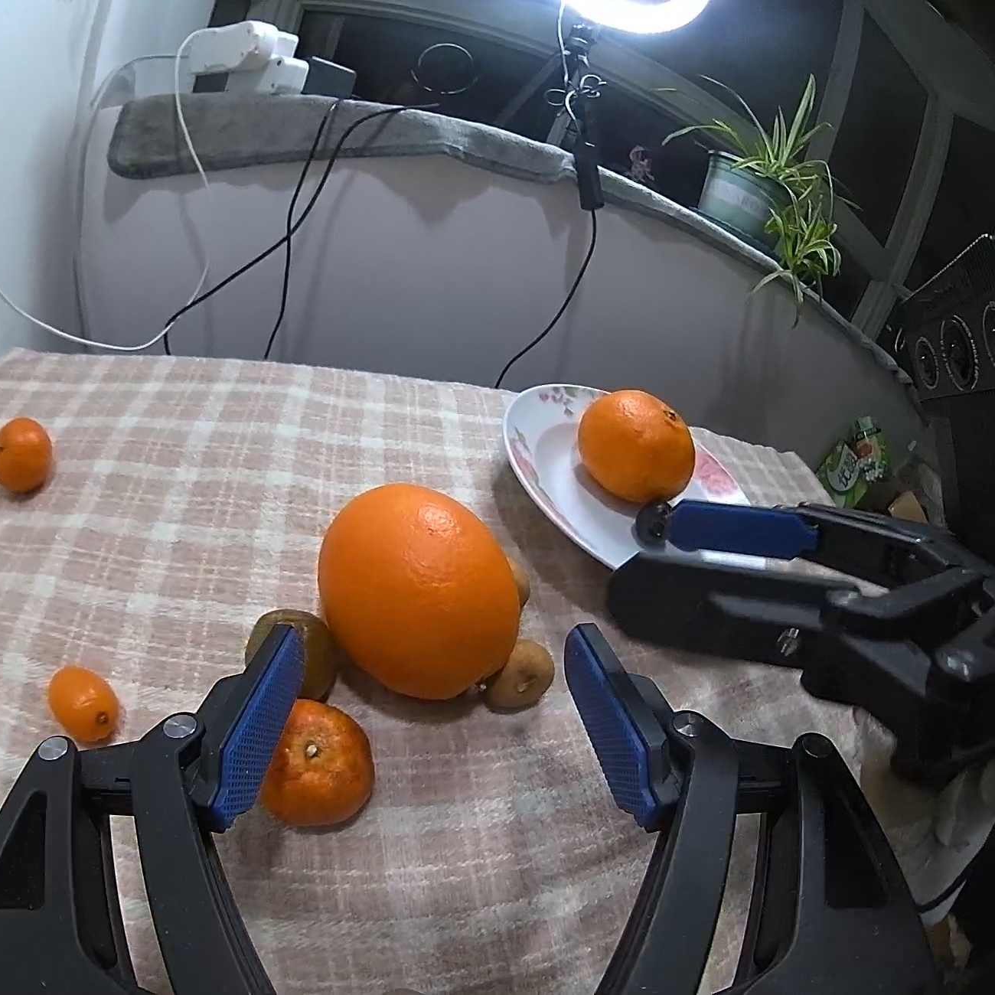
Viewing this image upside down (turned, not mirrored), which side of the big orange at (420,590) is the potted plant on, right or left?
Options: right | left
left
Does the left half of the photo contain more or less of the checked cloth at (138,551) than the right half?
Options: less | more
more
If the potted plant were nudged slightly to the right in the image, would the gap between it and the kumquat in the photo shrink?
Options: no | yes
no
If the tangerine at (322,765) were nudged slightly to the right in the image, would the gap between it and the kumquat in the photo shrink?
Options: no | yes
no
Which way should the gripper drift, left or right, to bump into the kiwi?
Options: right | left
left
